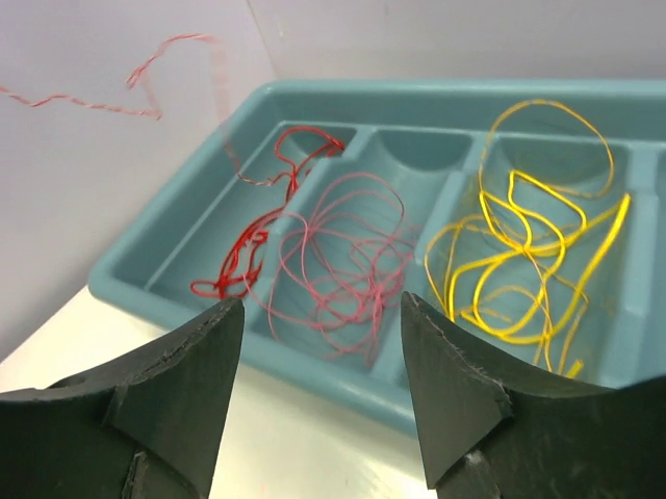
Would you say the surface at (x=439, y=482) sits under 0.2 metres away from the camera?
yes
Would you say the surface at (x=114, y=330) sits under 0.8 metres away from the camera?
yes
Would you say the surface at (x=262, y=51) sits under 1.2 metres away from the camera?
yes
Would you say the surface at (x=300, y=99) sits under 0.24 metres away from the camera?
no
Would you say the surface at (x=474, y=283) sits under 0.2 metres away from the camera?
no
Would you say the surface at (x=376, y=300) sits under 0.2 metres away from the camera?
no
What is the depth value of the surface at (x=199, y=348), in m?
0.101
